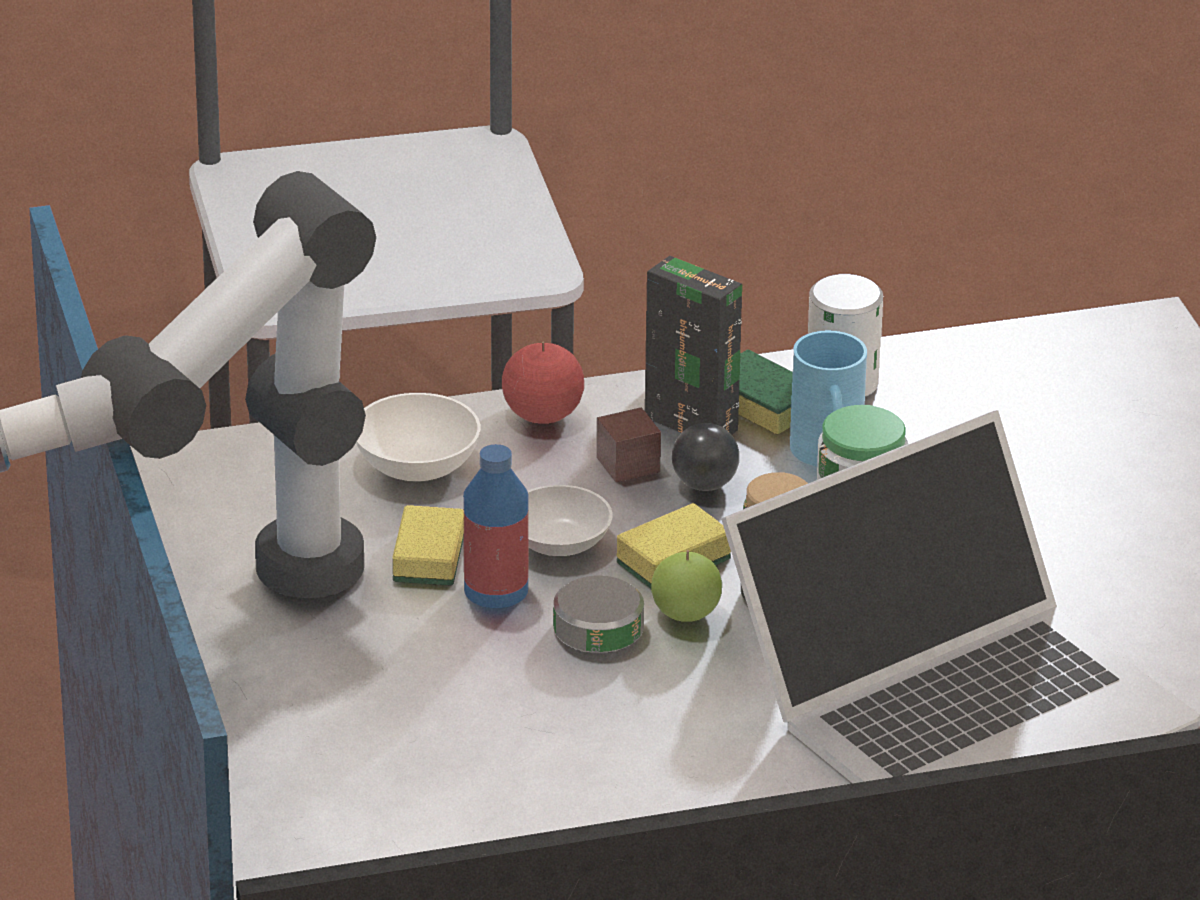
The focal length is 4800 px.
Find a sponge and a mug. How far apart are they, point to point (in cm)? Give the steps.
Sponge: at (428, 545), depth ~ 457.3 cm
Mug: at (823, 385), depth ~ 469.1 cm
Offset in the image plane ~ 41.2 cm
Depth offset = 469.1 - 457.3 = 11.8 cm
Straight-line distance = sqrt(offset in the image plane**2 + depth offset**2) = sqrt(41.2**2 + 11.8**2) = 42.9 cm
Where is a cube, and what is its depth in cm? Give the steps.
Pixel: (628, 444)
Opposite edges: (621, 412), (635, 477)
Size in the image = sqrt((635 - 621)**2 + (477 - 412)**2) = 66 px
Actual size ~ 6.5 cm
Depth = focal length * actual size / size in the image = 4800 * 6.5 / 66 = 472.7 cm
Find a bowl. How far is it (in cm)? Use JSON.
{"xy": [418, 435], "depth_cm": 476.8}
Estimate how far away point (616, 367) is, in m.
6.592
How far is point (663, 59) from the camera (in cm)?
731.8
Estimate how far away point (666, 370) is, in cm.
476.4
